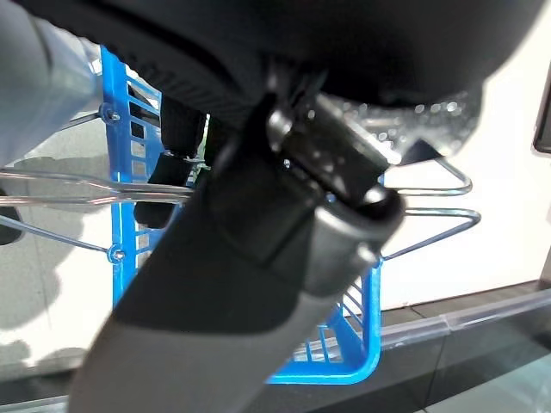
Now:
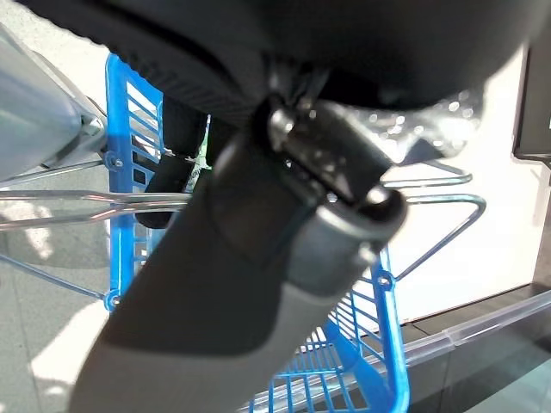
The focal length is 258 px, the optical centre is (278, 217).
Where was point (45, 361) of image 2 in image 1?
[60, 308]
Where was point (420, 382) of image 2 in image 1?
[413, 361]
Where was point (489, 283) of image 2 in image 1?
[494, 275]
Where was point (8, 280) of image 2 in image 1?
[29, 231]
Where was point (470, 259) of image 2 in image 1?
[477, 249]
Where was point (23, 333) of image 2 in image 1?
[42, 280]
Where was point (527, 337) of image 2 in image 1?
[526, 331]
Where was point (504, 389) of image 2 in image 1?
[497, 379]
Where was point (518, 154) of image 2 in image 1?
[539, 146]
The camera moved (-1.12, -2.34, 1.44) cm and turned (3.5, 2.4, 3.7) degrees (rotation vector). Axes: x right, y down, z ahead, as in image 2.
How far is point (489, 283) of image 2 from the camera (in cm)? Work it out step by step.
Match in image 1: (494, 275)
Lens distortion: small
Corrected for the turn = (494, 275) rotated by (-3.5, -2.4, -3.7) degrees = (483, 276)
Shift in y = 276 - 283 = -7 px, too small to triangulate
Depth by eye ≈ 98.8 cm
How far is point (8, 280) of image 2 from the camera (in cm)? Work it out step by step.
Match in image 1: (29, 231)
Lens distortion: too large to triangulate
Depth by eye ≈ 39.9 cm
